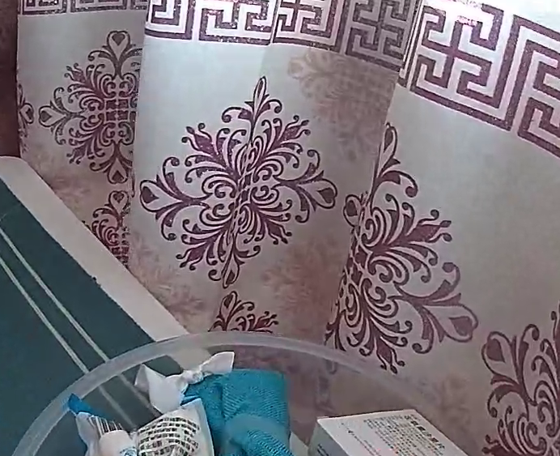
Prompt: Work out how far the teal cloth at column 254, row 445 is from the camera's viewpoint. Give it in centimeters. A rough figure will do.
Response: It's 18cm away.

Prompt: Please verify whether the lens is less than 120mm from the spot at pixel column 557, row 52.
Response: No

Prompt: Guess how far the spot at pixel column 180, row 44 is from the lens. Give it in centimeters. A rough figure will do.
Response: Around 25cm.

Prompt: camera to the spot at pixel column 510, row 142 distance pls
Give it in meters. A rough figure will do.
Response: The depth is 0.19m.

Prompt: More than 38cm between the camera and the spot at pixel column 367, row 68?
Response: No

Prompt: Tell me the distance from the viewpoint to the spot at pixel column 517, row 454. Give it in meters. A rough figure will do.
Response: I'd say 0.19m.

